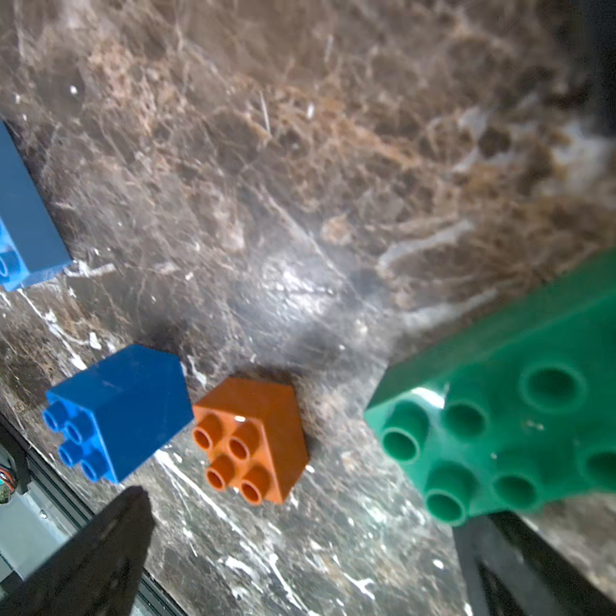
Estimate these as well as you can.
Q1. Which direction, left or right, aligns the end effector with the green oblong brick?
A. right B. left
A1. A.

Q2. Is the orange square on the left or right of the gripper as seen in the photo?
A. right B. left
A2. B.

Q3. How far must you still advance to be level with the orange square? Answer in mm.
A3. 16 mm

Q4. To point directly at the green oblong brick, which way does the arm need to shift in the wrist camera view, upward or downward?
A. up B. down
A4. A.

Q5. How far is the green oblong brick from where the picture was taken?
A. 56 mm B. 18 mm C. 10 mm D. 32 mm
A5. A.

